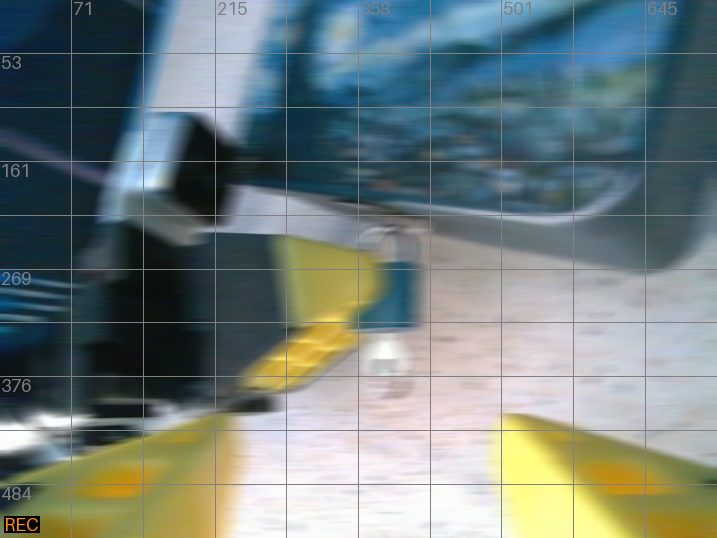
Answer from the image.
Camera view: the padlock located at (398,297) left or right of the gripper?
right

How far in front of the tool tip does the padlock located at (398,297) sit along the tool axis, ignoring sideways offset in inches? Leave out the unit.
2.8

